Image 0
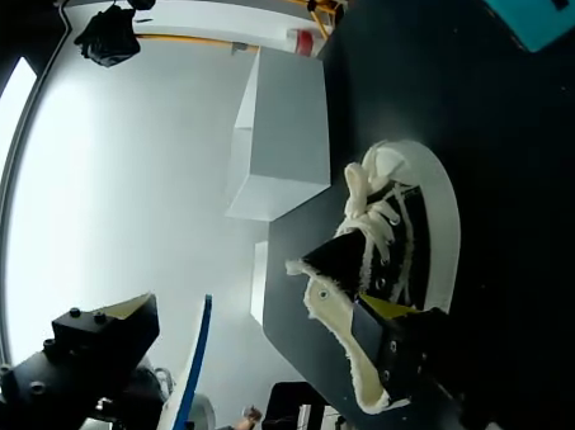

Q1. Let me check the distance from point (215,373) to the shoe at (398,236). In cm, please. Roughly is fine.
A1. Around 172 centimeters, point to point.

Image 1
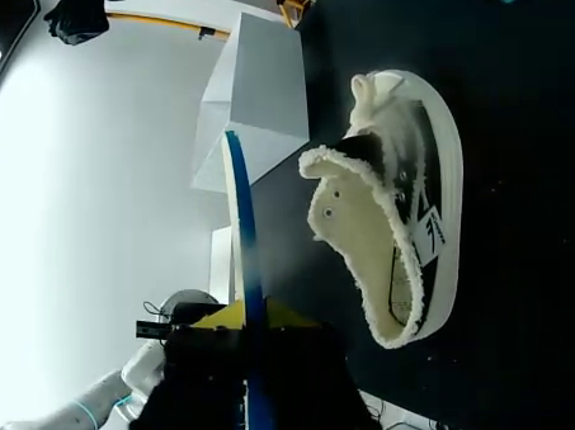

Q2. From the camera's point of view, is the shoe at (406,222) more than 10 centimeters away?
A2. yes

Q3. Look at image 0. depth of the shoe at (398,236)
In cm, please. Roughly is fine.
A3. The camera is 19 centimeters from the shoe at (398,236).

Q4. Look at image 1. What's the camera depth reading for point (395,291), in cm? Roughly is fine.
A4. That's 23 centimeters.

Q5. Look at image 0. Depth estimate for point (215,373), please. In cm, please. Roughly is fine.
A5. I'd estimate 147 centimeters.

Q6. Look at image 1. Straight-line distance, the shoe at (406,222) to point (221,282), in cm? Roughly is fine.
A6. Somewhere around 124 centimeters.

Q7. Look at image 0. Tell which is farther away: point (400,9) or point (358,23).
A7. Probably point (358,23).

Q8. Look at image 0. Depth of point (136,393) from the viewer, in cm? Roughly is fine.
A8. 24 centimeters, roughly.

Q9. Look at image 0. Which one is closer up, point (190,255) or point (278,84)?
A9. Point (278,84), it seems.

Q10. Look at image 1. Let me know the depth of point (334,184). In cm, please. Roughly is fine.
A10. Point (334,184) sits about 23 centimeters away.

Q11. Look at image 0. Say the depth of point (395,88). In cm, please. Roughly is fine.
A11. I'd say 29 centimeters.

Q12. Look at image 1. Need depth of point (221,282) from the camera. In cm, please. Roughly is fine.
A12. 129 centimeters.

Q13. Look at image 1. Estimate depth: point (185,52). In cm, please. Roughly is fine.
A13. 148 centimeters, roughly.

